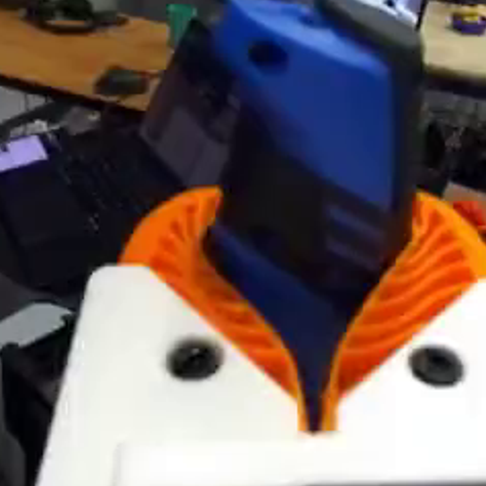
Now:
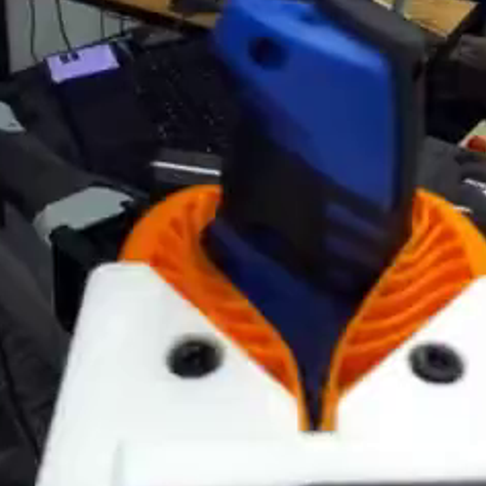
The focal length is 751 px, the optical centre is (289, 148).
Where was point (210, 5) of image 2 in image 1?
[137, 86]
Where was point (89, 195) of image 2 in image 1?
[32, 312]
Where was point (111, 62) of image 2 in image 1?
[40, 153]
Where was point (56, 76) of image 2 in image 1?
out of view
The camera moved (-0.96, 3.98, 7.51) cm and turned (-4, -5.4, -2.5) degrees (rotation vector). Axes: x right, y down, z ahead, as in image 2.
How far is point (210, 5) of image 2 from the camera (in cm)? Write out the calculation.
Match in image 1: (137, 86)
Lens distortion: small
Corrected for the turn = (137, 86) rotated by (4, 5.4, 2.5) degrees = (213, 29)
Disparity in y = 29 - 5 = 24 px
Pixels from centre = 29 - 148 = -119 px
Depth = (focal length * move down - pixels from centre * move ahead) / disparity = (751 * 3.98 - (-119) * 7.51) / 24 = (2988.98 - (-893.69)) / 24 = 3882.67 / 24 = 161.8 cm
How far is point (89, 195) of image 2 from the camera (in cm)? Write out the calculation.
Match in image 1: (32, 312)
Lens distortion: small
Corrected for the turn = (32, 312) rotated by (4, 5.4, 2.5) degrees = (106, 245)
Disparity in y = 245 - 195 = 50 px
Pixels from centre = 245 - 148 = 97 px
Depth = (focal length * move down - pixels from centre * move ahead) / disparity = (751 * 3.98 - 97 * 7.51) / 50 = (2988.98 - 728.47) / 50 = 2260.51 / 50 = 45.2 cm
